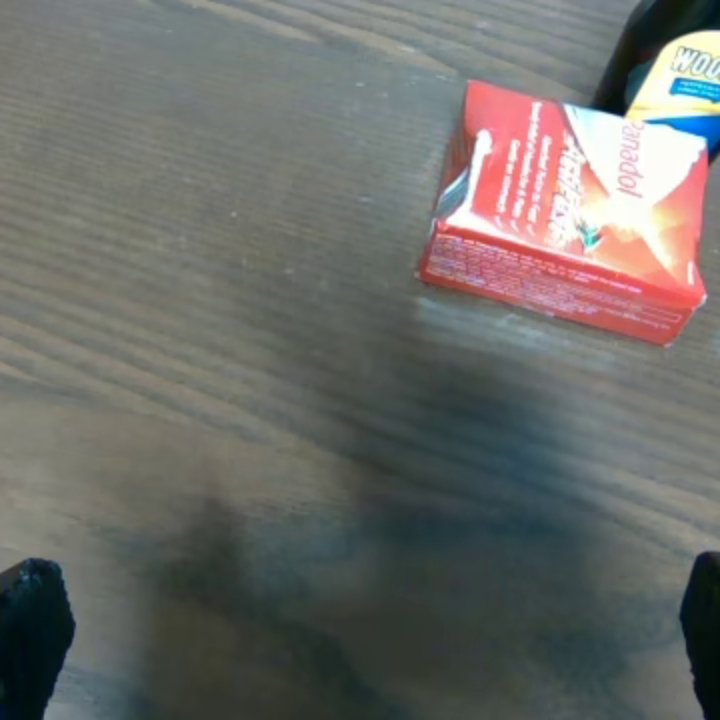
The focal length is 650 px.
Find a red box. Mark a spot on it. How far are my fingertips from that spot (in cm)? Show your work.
Where the fingertips would meet: pixel (354, 591), depth ≈ 9.5 cm
Red box: pixel (567, 223), depth ≈ 19.9 cm
Ahead = object depth - fingertip depth = 19.9 - 9.5 = 10.4 cm
Right of the fingertips ≈ 6.4 cm
Down from the fingertips ≈ -7.6 cm
Distance = √(ahead² + right² + down²) = √(10.4² + 6.4² + (-7.6)²) = 14.4 cm
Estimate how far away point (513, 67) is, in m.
0.281
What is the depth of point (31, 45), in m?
0.267
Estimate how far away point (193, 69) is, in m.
0.266
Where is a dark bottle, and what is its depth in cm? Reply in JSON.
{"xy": [705, 49], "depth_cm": 20.1}
